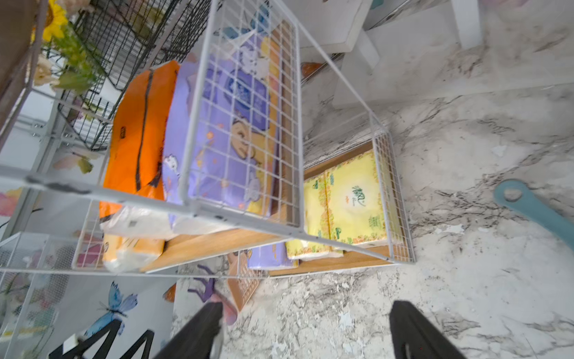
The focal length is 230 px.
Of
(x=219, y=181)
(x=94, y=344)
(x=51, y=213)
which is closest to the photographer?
(x=219, y=181)

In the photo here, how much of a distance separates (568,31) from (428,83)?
0.146 meters

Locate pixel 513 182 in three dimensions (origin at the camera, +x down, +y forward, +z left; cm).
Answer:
(0.3, 25.9, -26.8)

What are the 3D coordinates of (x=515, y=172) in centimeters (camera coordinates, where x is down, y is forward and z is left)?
(-0.7, 26.1, -27.3)

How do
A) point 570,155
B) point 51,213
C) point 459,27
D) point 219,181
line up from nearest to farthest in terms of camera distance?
point 219,181, point 570,155, point 459,27, point 51,213

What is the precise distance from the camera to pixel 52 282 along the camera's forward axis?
20.86 inches

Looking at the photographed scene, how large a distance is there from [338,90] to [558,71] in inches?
12.37

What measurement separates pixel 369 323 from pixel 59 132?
91.5 centimetres

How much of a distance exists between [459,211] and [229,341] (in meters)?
0.527

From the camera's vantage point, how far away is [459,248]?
28.0cm

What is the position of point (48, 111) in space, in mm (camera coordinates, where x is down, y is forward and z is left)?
(-167, 667, 635)

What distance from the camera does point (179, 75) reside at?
194mm

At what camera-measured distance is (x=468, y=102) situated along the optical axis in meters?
0.315

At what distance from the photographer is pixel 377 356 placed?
0.314 metres

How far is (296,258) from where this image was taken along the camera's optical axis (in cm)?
38.7

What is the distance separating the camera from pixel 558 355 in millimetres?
205

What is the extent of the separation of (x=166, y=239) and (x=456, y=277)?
347mm

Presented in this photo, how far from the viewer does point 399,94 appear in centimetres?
38.0

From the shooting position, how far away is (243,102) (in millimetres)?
143

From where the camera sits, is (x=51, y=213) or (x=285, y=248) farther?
(x=51, y=213)

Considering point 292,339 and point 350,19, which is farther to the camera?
point 292,339

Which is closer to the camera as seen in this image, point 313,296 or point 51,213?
point 313,296

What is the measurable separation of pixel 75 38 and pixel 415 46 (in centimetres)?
51.9
